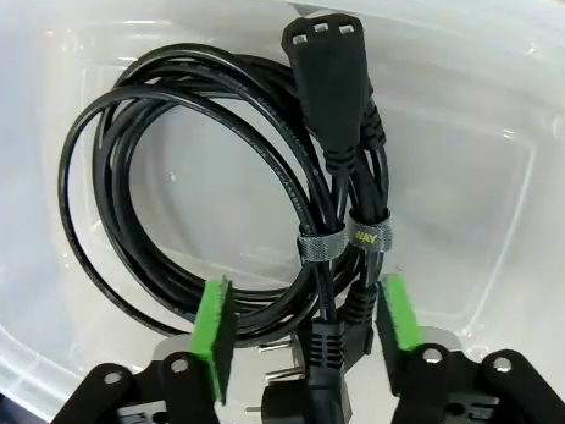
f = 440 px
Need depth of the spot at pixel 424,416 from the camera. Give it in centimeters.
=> Approximately 8.4 centimeters.
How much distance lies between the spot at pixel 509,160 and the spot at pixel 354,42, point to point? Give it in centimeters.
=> Approximately 11.6 centimeters.
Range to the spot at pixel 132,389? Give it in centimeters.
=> Approximately 9.9 centimeters.
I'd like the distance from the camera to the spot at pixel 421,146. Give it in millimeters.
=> Approximately 200 millimeters.
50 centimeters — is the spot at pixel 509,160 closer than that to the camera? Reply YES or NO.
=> YES.
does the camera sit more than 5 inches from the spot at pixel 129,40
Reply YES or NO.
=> YES.
